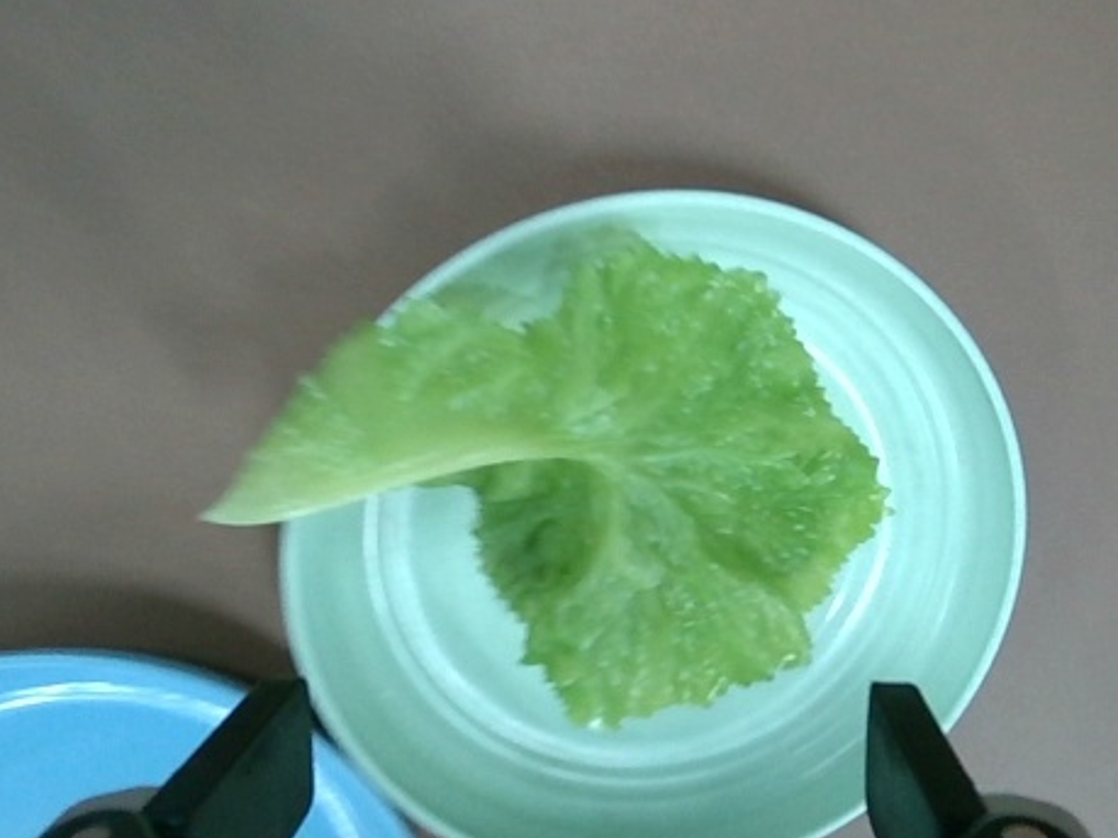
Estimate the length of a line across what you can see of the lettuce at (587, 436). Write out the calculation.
Actual span ≈ 10.8 cm
Edges: (501, 595), (687, 256)
Apparent span = √((687 − 501)² + (595 − 256)²) = 387 px
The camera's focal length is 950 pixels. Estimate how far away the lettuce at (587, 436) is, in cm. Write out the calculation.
Distance from the camera = focal length × actual span / apparent span = 950 × 10.8 / 387 = 26.5 cm
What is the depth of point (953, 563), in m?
0.270
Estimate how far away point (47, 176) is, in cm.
23.2
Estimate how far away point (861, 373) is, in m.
0.261
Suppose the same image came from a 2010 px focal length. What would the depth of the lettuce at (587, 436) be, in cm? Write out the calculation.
Distance from the camera = focal length × actual span / apparent span = 2010 × 10.8 / 387 = 56.1 cm
